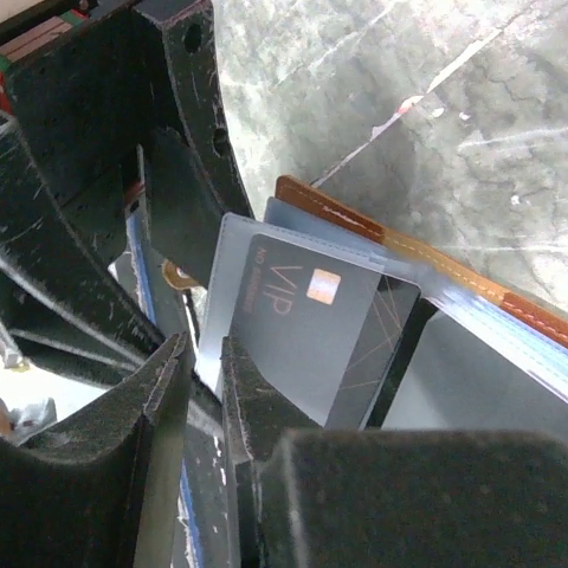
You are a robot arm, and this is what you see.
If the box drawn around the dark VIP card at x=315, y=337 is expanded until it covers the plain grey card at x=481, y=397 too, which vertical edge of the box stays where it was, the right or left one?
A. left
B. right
A. left
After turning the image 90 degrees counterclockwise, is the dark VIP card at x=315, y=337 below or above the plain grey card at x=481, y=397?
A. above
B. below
B. below
